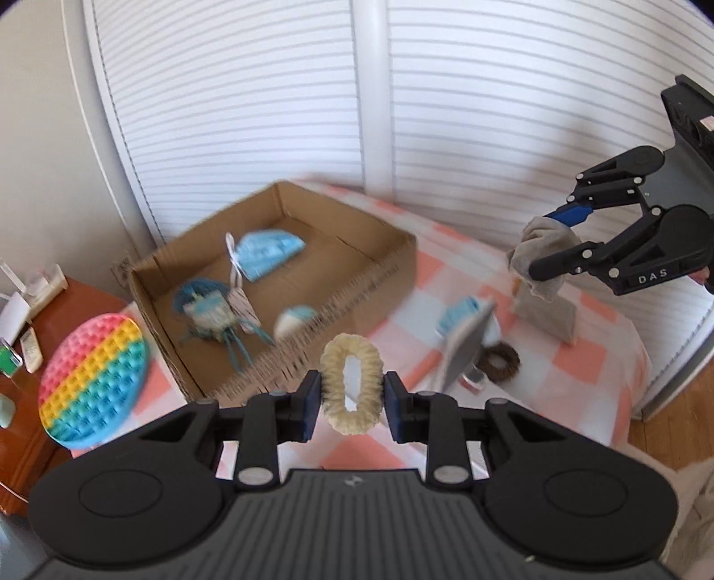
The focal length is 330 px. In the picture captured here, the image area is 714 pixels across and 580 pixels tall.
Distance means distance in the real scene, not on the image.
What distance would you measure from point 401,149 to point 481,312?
36.7cm

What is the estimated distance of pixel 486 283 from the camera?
0.38 meters

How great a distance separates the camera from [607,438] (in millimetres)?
224

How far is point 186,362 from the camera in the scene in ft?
1.02

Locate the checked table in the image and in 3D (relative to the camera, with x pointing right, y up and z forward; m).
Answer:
(593, 357), at (0.261, -0.062, 0.287)

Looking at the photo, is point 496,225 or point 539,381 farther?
point 496,225

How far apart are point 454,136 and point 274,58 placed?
33.5 centimetres

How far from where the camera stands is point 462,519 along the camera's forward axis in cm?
4.4

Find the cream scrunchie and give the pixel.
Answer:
(352, 384)

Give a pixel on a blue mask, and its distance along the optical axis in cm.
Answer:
(267, 254), 39.2 cm

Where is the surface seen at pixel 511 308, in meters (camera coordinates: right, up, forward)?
(0.180, -0.010, 0.347)

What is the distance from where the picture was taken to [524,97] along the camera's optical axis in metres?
0.35

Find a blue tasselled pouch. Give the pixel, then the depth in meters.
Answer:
(207,310), 0.328 meters

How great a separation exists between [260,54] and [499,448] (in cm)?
63.3

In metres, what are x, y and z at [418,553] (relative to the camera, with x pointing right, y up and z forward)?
(0.010, -0.037, 0.038)

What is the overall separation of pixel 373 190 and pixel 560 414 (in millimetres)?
441

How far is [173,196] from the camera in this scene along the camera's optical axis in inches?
30.67

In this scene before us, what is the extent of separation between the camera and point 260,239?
38.7 centimetres

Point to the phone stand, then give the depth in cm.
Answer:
(464,348), 20.7 cm

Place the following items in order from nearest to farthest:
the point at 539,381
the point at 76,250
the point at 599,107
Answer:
the point at 539,381 < the point at 599,107 < the point at 76,250

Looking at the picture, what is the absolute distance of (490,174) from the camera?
45.5 cm

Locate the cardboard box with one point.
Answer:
(357, 285)

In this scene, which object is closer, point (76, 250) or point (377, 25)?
point (377, 25)
